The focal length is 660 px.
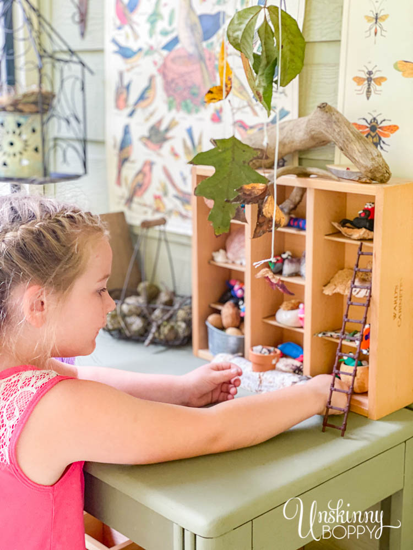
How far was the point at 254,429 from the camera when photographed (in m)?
1.10

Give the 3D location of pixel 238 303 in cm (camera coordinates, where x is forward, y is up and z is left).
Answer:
(164, -7, -8)

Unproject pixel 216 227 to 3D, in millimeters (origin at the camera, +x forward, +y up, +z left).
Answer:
(1066, 77, -15)

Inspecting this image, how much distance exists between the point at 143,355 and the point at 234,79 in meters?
0.72

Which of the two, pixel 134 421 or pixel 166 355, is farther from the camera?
pixel 166 355

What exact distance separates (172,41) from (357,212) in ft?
2.52

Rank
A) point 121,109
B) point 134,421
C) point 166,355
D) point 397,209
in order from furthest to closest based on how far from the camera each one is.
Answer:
1. point 121,109
2. point 166,355
3. point 397,209
4. point 134,421

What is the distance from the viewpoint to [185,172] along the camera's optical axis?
72.9 inches

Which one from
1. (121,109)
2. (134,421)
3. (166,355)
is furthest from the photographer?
(121,109)

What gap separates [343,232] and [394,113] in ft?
0.83

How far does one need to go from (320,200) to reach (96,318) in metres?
0.54

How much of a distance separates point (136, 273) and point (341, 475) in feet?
3.54

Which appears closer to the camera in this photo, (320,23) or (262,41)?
(262,41)

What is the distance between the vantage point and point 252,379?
1.42 metres

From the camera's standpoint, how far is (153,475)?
102 centimetres

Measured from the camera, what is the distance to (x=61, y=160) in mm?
2240

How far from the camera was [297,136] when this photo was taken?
1.39 m

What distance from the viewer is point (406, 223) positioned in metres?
1.23

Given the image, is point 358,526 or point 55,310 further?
point 358,526

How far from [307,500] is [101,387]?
0.37 m

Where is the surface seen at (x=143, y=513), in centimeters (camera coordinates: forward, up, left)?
(101, -36, 10)

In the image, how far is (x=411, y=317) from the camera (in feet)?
4.23

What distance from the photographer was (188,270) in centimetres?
192
